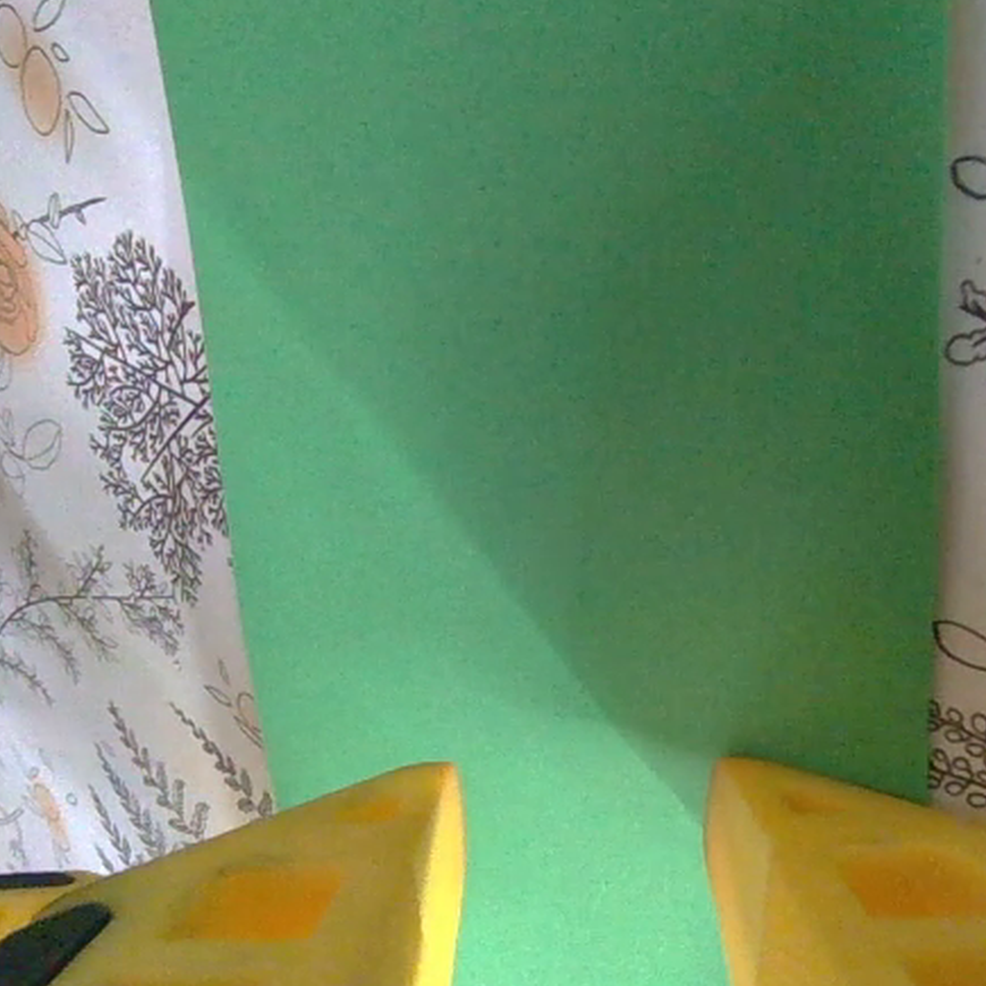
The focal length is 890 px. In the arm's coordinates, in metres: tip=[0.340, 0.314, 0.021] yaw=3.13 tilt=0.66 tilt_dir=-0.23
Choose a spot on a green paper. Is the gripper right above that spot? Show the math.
Green paper: at (563, 207)
Spot straight below the gripper: (632, 768)
Offset right in the image ≈ -0.007 m
Offset up in the image ≈ 0.061 m
Image right, in the arm's axes = (cos(yaw), sin(yaw)) = (cos(3.13), sin(3.13)) = (-1.000, 0.012)
Image up, in the arm's axes = (-sin(yaw), cos(yaw)) = (-0.012, -1.000)
Move = offset right · image right + offset up · image up = -0.007 · (-1.000, 0.012) + 0.061 · (-0.012, -1.000) = (0.006, -0.061) m
Target = tip + move = (0.340, 0.314) + (0.006, -0.061) = (0.346, 0.253) m
Length of the move = √(0.006² + (-0.061)²) = 0.061 m
Lined up (within 0.02 m)? 0.061 ≥ 0.02, so no
